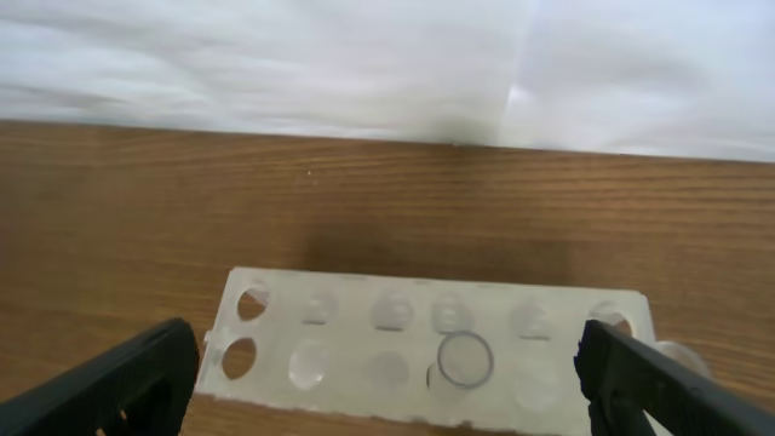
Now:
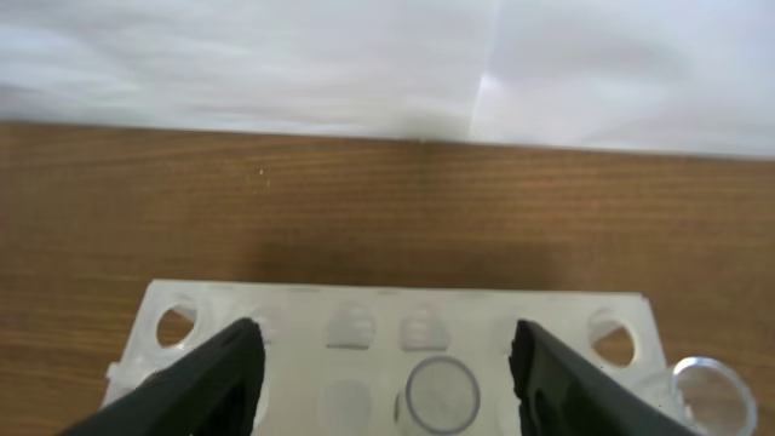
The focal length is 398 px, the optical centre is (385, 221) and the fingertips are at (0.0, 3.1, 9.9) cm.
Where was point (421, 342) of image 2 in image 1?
[450, 326]
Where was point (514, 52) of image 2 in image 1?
[540, 65]
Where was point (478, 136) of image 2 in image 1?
[507, 140]
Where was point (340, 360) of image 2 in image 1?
[383, 337]
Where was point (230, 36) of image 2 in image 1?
[287, 54]
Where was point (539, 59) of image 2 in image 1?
[564, 72]
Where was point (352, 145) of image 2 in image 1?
[392, 148]
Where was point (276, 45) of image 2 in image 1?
[326, 61]
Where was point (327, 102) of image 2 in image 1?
[370, 109]
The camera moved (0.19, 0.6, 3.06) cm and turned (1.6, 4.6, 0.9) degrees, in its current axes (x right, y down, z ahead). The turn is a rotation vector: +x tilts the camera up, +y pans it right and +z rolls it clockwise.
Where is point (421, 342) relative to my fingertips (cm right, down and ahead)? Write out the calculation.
In image 1: (450, 326)
Lens distortion: small
Without the rotation = (450, 326) rotated by (-1.6, -4.6, -0.9) degrees = (420, 336)
Parallax in y = 336 - 342 = -6 px, too small to triangulate
Depth: about 13.5 cm
Right of the camera = (x - centre x) * depth / focal length = (421 - 385) * 13.5 / 398 = 1.2 cm
Down from the camera = (y - centre y) * depth / focal length = (342 - 221) * 13.5 / 398 = 4.1 cm
From the fingertips = (right, down, depth) - fingertips = (1.2, 4.1, 13.5) - (0.0, 3.1, 9.9) = (1.2, 1.0, 3.6) cm
Is that point where the fingertips would close? no
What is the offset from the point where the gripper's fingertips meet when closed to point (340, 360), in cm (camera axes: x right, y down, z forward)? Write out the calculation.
In image 1: (383, 337)
Lens distortion: small
Without the rotation = (383, 337) rotated by (-1.6, -4.6, -0.9) degrees = (353, 350)
Parallax in x = 353 - 340 = 13 px
Pixels from centre = 353 - 385 = -32 px
Depth = (focal length * move right - pixels from centre * move ahead) / parallax = (398 * 0.19 - (-32) * 3.06) / 13 = (75.62 - (-97.92)) / 13 = 173.54 / 13 = 13.3 cm
Right of the camera = (x - centre x) * depth / focal length = (340 - 385) * 13.3 / 398 = -1.5 cm
Down from the camera = (y - centre y) * depth / focal length = (360 - 221) * 13.3 / 398 = 4.6 cm
From the fingertips = (right, down, depth) - fingertips = (-1.5, 4.6, 13.3) - (0.0, 3.1, 9.9) = (-1.5, 1.5, 3.4) cm
Is that point where the fingertips would close? no
